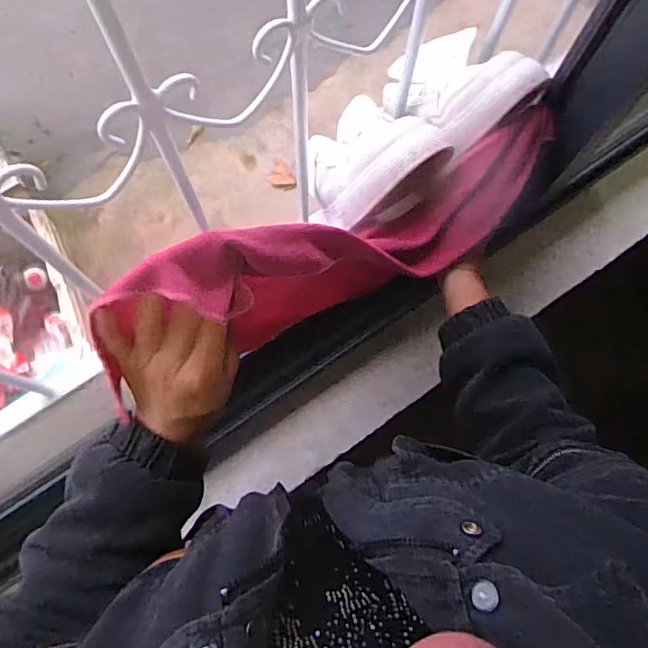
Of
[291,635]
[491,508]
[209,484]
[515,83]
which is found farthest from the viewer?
[209,484]

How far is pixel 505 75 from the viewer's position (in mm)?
483

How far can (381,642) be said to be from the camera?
0.262 meters

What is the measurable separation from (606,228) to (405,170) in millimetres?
422

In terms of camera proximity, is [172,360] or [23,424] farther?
[23,424]

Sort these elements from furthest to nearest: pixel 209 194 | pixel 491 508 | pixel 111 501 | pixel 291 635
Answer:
pixel 209 194, pixel 111 501, pixel 491 508, pixel 291 635

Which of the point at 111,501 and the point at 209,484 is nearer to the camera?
the point at 111,501

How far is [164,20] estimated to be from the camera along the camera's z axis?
7.091ft

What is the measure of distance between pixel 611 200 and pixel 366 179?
42.6 cm

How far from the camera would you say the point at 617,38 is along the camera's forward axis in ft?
1.436

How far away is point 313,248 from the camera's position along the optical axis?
412mm

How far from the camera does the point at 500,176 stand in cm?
51.6

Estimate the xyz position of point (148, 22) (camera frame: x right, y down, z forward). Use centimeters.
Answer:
(-70.0, -120.4, 216.2)

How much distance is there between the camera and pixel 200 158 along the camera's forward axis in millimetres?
1710

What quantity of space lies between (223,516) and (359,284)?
0.769 feet

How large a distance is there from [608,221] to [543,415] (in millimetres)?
382

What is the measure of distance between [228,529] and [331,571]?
81mm

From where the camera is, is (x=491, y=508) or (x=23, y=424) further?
(x=23, y=424)

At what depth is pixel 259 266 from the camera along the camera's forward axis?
37.6 cm

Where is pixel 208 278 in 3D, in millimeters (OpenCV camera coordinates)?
(-71, -28, 331)

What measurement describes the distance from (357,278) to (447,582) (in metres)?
0.293

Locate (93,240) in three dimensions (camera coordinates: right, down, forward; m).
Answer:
(-0.703, -0.256, 1.653)

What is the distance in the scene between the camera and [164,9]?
7.062 ft
